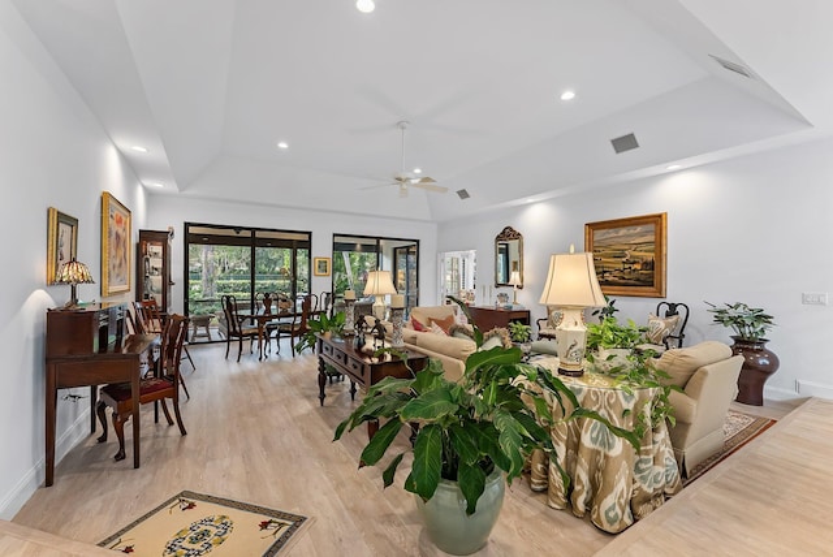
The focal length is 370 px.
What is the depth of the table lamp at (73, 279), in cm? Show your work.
Edges: (90, 272), (67, 305)
True size ≈ 29.2 cm
Size in the image = √((90 − 67)² + (305 − 272)²) = 40 px
Depth = focal length × true size ÷ size in the image = 370 × 29.2 ÷ 40 = 270.1 cm
